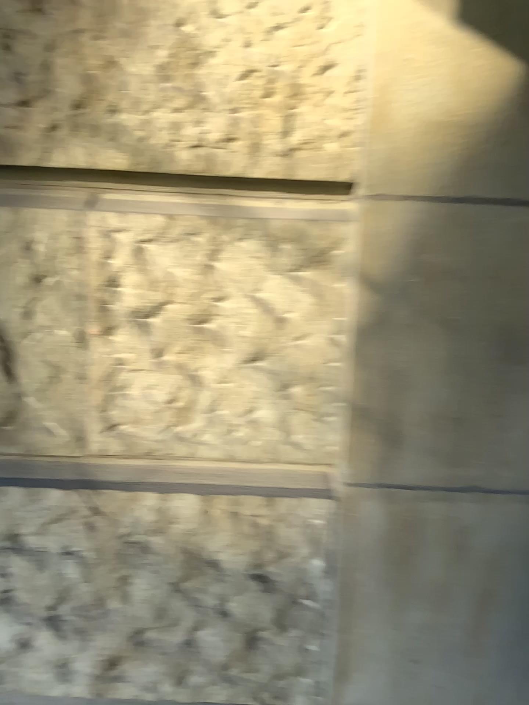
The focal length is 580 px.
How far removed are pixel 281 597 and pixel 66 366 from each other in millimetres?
599

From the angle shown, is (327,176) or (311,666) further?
(311,666)

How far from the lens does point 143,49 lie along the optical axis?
97cm

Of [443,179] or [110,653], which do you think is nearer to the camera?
[443,179]

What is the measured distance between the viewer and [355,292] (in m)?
1.02

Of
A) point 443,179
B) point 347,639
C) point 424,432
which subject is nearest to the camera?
point 443,179

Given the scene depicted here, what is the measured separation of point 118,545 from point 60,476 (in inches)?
6.8

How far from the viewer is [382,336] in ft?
3.32

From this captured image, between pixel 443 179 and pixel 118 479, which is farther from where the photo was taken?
pixel 118 479

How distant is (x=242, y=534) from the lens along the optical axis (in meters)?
1.11

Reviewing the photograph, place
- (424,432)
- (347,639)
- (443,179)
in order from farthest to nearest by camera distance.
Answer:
(347,639), (424,432), (443,179)

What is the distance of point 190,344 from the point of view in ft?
3.44

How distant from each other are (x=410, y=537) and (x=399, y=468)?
14cm

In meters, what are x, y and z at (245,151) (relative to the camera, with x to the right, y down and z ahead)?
(-0.03, -0.33, 0.99)

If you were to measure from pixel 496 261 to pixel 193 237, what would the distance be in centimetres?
52

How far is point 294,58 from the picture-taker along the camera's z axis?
0.96 metres

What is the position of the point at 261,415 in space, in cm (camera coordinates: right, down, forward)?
(0, 13, 107)

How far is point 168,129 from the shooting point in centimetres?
99

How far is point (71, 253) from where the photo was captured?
1016 millimetres

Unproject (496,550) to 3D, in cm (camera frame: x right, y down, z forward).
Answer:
(43, 38, 108)

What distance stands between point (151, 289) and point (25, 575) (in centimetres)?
61

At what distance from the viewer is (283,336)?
1044mm

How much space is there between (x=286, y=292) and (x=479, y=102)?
44cm
